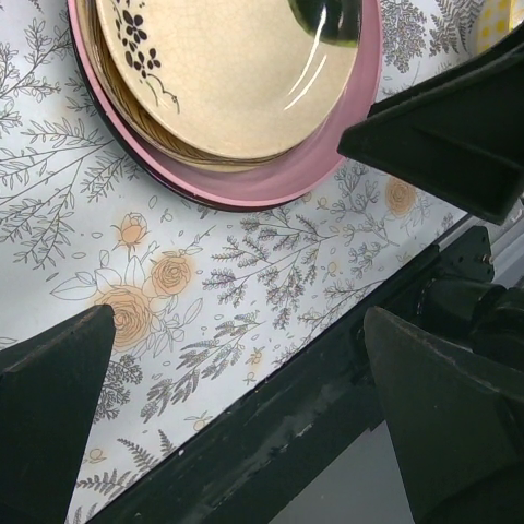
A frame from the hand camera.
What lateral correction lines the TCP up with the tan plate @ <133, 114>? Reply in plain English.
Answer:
Roughly 2.1 inches left for the tan plate @ <133, 114>.
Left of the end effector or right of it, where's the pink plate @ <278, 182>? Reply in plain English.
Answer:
Right, as far as I can tell.
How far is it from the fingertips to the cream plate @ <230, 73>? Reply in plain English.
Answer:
It's 5.9 inches.
